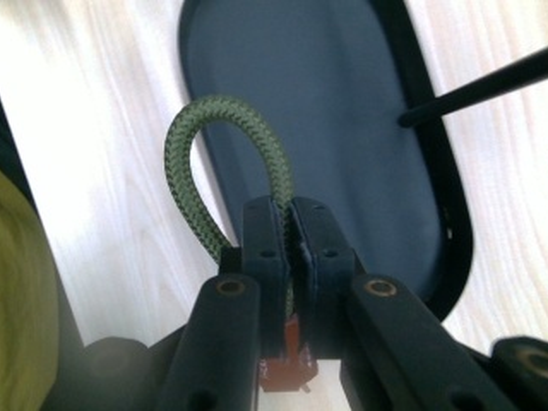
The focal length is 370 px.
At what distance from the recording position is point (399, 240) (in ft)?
0.934

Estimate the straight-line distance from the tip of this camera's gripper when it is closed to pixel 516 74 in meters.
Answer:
0.130

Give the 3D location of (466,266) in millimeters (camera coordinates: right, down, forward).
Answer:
(133, 42, 266)

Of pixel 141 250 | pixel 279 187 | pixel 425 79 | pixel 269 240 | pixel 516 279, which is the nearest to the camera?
pixel 269 240

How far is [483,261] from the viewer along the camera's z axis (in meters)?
0.295

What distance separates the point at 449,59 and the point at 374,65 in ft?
0.189

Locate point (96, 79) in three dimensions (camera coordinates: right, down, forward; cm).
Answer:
(-12.9, -9.1, 26.1)

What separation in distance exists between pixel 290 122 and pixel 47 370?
12.58 inches

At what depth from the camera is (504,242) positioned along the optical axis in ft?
0.968

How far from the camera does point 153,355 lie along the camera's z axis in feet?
0.193

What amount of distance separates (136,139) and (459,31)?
250 mm

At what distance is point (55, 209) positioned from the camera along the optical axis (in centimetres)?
26.6

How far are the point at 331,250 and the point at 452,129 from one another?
0.248 metres

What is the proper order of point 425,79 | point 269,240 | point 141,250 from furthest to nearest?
1. point 141,250
2. point 425,79
3. point 269,240

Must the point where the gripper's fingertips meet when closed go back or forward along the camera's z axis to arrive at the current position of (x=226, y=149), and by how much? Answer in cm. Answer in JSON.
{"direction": "forward", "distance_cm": 15.9}

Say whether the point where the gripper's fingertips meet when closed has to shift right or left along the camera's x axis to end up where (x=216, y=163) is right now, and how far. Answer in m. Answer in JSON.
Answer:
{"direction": "left", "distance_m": 0.044}

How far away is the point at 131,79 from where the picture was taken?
0.263 meters

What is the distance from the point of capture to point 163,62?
0.264m

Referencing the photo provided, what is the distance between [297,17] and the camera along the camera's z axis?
268 millimetres

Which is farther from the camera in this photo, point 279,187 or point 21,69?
point 21,69

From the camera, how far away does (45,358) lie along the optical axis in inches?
13.09

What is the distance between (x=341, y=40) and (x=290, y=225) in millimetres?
214

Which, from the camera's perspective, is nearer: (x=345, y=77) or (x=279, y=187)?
(x=279, y=187)

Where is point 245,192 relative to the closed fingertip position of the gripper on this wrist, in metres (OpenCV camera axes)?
(-0.023, -0.016, 0.162)

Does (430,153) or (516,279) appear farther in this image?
(516,279)

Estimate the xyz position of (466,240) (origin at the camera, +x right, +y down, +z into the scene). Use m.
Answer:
(0.133, 0.024, 0.266)

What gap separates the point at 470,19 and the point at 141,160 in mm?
262
